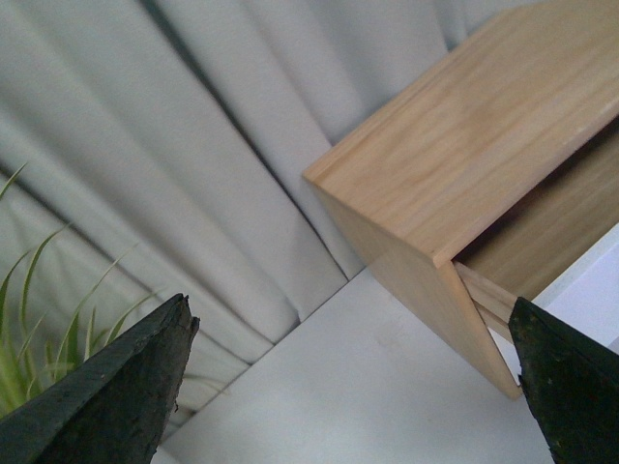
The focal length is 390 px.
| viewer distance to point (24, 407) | 0.062m |
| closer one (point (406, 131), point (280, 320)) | point (406, 131) |
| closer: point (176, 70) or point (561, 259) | point (561, 259) |
